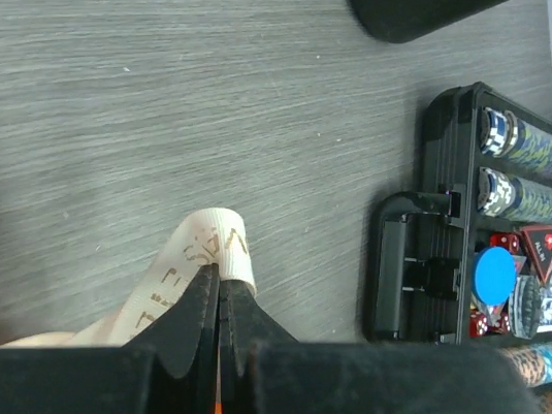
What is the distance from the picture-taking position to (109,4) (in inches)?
9.47

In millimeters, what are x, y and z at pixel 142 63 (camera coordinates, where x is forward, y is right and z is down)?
(253, -77, -83)

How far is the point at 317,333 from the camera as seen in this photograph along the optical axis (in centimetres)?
34.4

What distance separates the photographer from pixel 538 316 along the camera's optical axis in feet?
1.442

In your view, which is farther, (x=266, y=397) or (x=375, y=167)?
(x=375, y=167)

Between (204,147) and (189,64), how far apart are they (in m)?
0.051

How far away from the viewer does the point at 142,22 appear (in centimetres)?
25.3

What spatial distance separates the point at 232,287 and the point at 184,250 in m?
0.038

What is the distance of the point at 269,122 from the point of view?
314 millimetres

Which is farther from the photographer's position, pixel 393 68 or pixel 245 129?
pixel 393 68

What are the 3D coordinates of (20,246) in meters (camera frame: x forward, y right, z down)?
(0.209, -0.128, 0.019)

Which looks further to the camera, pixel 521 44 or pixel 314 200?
pixel 521 44

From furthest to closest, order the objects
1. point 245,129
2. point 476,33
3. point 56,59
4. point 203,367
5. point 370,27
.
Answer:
point 476,33 > point 370,27 > point 245,129 > point 56,59 > point 203,367

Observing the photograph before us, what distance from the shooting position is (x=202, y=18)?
0.279m

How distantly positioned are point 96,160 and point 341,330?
0.760 feet

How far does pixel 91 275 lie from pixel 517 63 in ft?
1.775

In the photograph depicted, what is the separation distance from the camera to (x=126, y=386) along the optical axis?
0.031 meters

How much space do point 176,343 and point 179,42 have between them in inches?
9.01

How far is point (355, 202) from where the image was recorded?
1.221ft

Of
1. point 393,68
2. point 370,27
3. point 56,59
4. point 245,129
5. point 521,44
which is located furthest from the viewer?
point 521,44

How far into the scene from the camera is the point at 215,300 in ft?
0.359

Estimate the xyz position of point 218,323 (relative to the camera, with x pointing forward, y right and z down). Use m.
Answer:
(0.097, -0.013, 0.026)

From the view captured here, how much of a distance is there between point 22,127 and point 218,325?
0.571 ft
